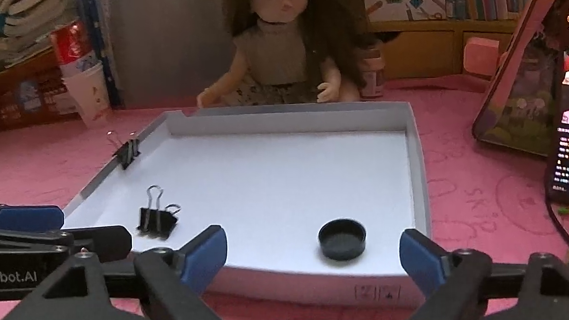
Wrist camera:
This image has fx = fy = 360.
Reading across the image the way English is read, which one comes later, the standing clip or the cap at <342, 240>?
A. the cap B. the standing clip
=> A. the cap
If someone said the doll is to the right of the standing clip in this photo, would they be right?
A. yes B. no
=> A. yes
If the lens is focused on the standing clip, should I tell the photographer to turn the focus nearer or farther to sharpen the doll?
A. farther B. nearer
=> A. farther
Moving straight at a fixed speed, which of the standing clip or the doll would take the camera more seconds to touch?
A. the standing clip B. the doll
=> B. the doll
